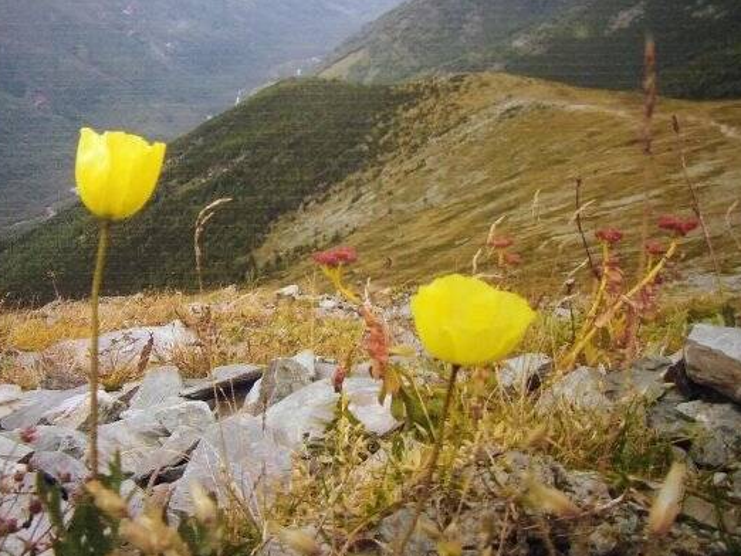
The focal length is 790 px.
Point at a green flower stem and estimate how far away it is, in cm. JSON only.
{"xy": [423, 485], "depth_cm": 27.7}
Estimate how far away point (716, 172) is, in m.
0.414
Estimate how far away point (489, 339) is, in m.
0.231
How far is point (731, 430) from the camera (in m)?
0.325
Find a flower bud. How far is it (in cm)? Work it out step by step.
Location: (667, 501)
Endpoints: (655, 535), (682, 461)
Span in the image = sqrt((682 - 655)^2 + (535 - 461)^2) = 79 px
Actual span: about 2.3 cm
Depth = focal length * actual span / span in the image = 790 * 2.3 / 79 = 23.0 cm
